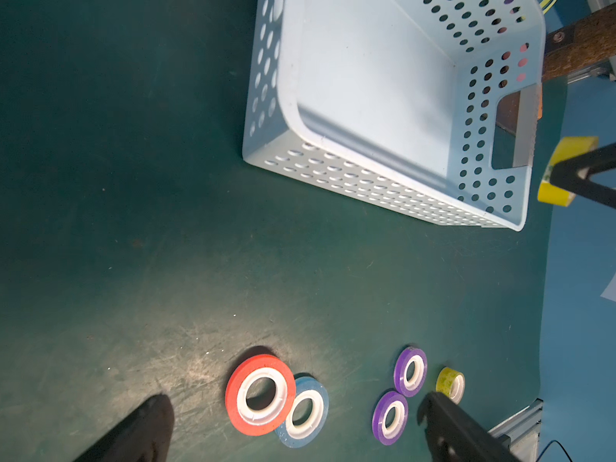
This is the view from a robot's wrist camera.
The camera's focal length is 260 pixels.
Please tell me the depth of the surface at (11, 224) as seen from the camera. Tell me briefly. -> The distance from the camera to the surface at (11, 224) is 12.1 cm.
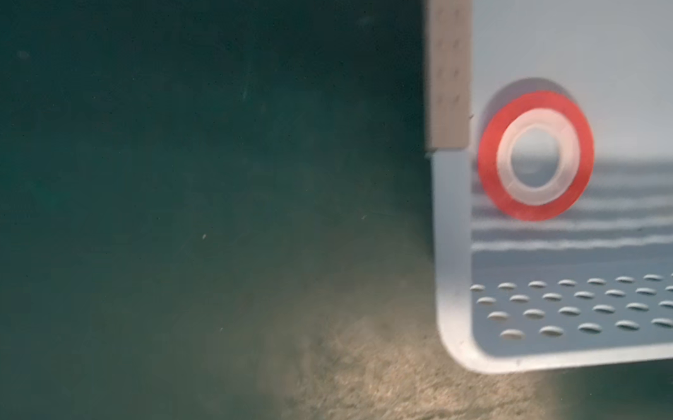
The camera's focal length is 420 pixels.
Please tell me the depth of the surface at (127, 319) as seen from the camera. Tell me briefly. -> The distance from the camera to the surface at (127, 319) is 21.8 cm.
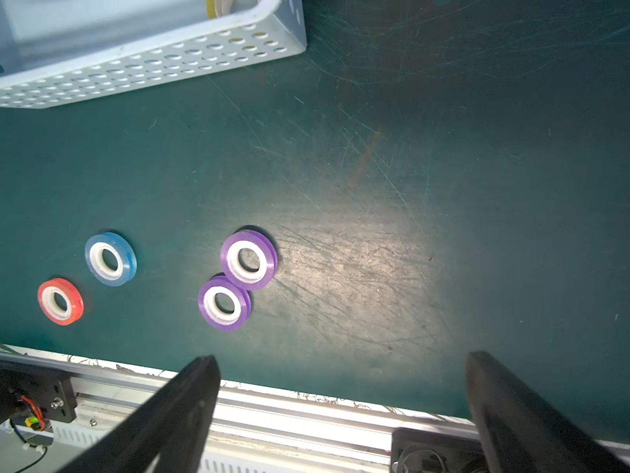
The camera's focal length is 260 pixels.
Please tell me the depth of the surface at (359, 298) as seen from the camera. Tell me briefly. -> The distance from the camera to the surface at (359, 298) is 24.2 cm.
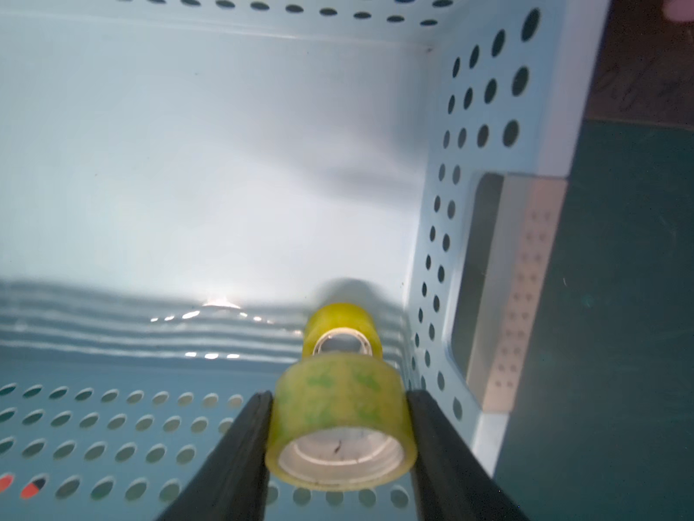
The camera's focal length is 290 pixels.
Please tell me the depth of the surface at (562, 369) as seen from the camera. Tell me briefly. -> The distance from the camera to the surface at (562, 369) is 21.2 cm.
